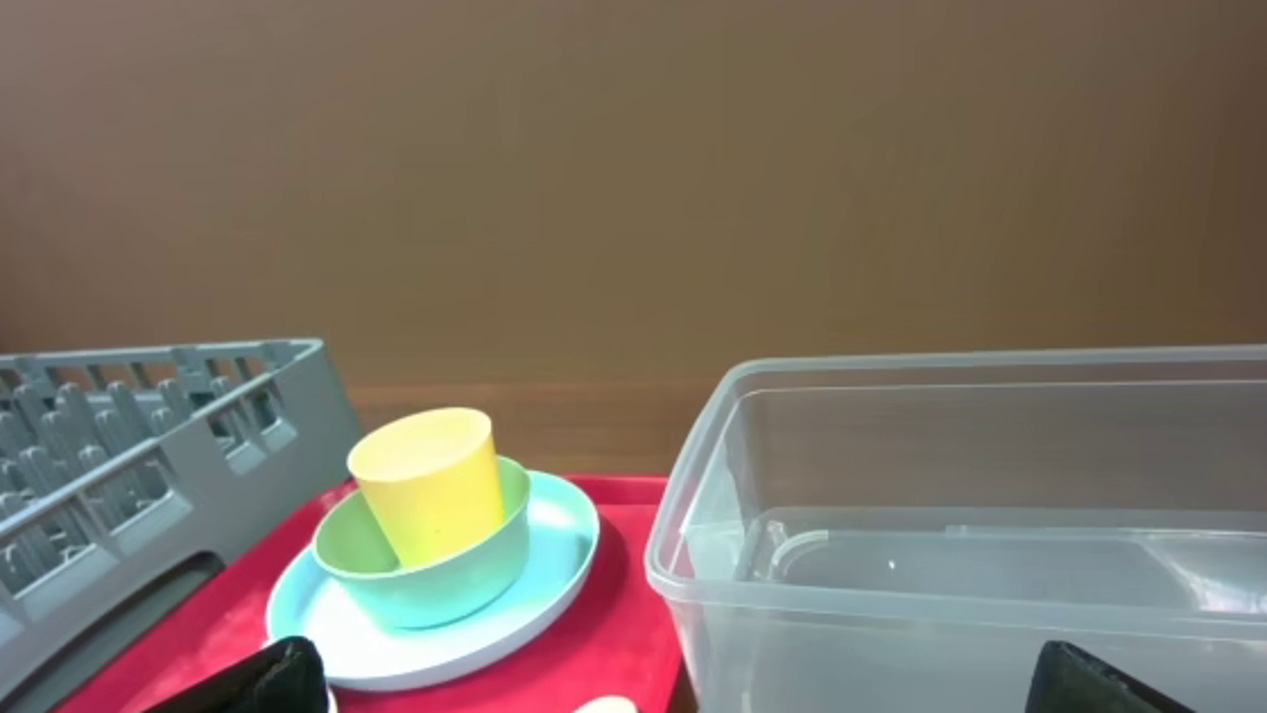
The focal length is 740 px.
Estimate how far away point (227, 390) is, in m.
0.603
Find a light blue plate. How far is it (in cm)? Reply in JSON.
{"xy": [378, 657], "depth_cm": 36.9}
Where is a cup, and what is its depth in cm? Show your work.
Pixel: (424, 460)
Endpoints: (373, 513), (495, 452)
Span in the image = √((495 − 373)² + (513 − 452)²) = 136 px
True span ≈ 6.7 cm
Distance = focal length × true span / span in the image = 740 × 6.7 / 136 = 36.5 cm
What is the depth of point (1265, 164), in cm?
48.3
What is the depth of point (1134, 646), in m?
0.205
